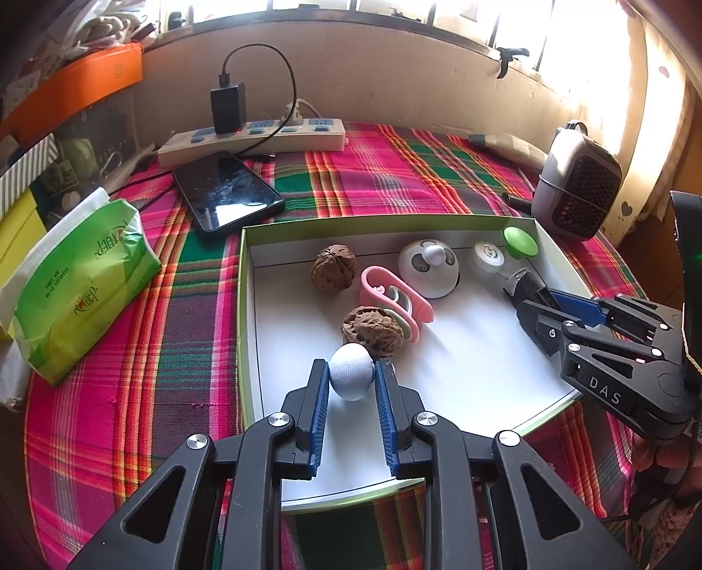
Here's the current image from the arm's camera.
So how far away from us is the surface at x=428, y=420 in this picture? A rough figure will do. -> Roughly 7 cm from the viewpoint.
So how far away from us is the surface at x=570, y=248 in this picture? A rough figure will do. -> Roughly 25 cm from the viewpoint.
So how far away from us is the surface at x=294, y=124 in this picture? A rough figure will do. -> Roughly 31 cm from the viewpoint.
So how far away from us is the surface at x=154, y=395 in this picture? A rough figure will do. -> Roughly 11 cm from the viewpoint.
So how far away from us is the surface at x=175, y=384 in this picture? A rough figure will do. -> Roughly 12 cm from the viewpoint.
